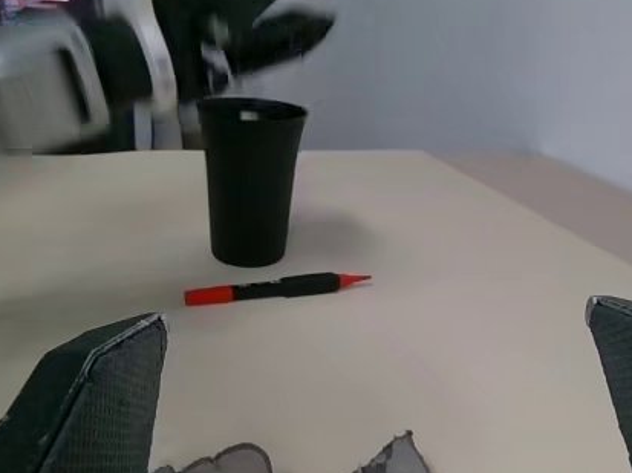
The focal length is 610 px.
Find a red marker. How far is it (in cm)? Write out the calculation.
Position in the image: (317, 283)
Opposite edges: (185, 298), (369, 278)
Size in the image = sqrt((369 - 185)^2 + (298 - 278)^2) = 185 px
Physical size: about 14.2 cm
Depth = focal length * physical size / size in the image = 610 * 14.2 / 185 = 46.8 cm
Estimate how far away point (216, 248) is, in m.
0.479
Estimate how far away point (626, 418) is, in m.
0.089
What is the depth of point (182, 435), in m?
0.301
